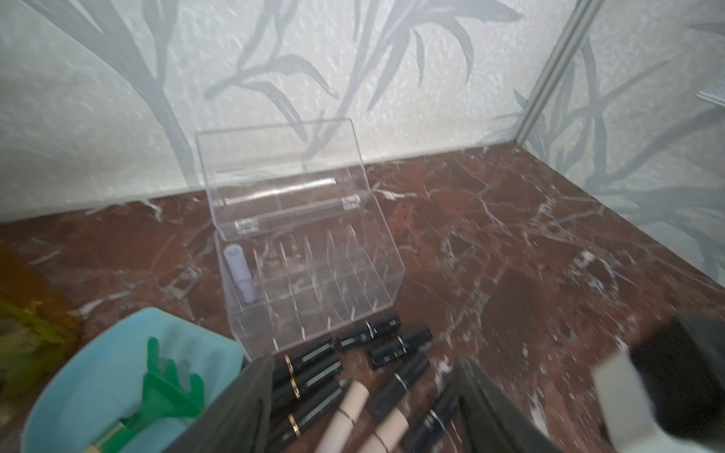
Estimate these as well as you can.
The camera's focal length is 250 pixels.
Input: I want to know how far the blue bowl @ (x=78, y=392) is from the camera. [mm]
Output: 228
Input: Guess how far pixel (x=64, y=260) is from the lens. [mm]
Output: 318
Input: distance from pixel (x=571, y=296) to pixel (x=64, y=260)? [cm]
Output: 68.1
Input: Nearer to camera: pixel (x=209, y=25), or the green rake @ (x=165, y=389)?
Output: green rake @ (x=165, y=389)
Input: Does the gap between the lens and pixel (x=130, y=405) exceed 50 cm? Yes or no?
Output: No
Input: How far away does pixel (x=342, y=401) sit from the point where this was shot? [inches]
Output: 9.5
